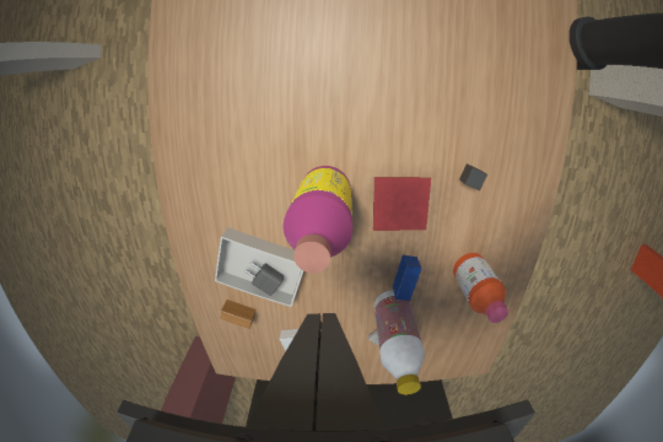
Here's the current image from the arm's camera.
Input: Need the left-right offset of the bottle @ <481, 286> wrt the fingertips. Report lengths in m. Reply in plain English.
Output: The side offset from the fingertips to the bottle @ <481, 286> works out to 0.198 m to the right.
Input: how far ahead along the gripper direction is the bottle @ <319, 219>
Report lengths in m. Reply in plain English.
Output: Moving straight along its axis, the tool tip reaches the level of the bottle @ <319, 219> after 0.143 m.
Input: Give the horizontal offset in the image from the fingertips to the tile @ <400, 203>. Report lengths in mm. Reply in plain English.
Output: The TCP must translate sideways to align with the tile @ <400, 203>, by 91 mm to the right.
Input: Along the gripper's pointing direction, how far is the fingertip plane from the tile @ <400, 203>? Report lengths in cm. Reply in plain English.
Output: Along the gripper's pointing direction, the tile @ <400, 203> lies ahead of the fingertips by 28.2 cm.
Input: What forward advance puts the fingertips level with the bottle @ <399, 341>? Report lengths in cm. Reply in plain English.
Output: Ignoring sideways offset, the bottle @ <399, 341> is ahead of the fingertips along the gripper's pointing direction by 17.6 cm.
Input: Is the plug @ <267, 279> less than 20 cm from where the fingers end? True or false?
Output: False.
